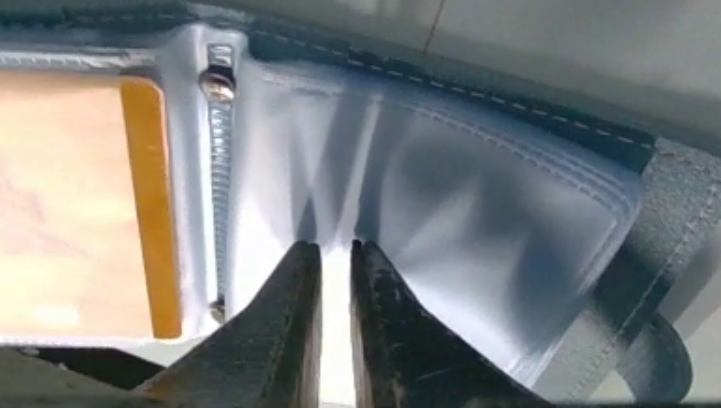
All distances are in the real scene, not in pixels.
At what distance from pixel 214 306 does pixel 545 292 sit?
0.236 ft

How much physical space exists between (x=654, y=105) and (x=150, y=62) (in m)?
0.072

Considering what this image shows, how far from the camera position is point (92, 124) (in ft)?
0.408

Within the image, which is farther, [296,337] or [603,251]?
[603,251]

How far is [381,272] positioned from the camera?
0.406 ft

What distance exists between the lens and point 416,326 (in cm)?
10.1

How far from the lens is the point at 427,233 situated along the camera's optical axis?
0.138 metres

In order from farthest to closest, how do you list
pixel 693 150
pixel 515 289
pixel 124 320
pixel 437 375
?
pixel 124 320 → pixel 515 289 → pixel 693 150 → pixel 437 375

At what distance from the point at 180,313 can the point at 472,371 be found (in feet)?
0.317

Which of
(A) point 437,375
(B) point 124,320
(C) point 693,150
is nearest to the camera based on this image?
(A) point 437,375

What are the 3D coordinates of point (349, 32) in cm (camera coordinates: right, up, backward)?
(-0.2, 2.5, -11.7)

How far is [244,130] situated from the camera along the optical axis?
133mm

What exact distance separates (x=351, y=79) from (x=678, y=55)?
1.78 inches

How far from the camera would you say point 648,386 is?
0.154m

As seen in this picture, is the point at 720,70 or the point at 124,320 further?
the point at 124,320

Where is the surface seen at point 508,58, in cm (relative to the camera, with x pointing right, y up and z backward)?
(2.1, 2.0, -11.2)

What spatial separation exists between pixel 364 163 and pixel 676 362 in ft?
0.221

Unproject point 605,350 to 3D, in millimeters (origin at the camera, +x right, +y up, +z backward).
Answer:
(46, -27, -153)

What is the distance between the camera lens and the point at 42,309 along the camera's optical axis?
16.6 cm

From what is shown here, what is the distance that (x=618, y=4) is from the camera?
10.1 centimetres

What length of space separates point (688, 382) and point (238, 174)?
90mm

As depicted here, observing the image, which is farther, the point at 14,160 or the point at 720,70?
the point at 14,160

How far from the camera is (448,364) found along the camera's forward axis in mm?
89
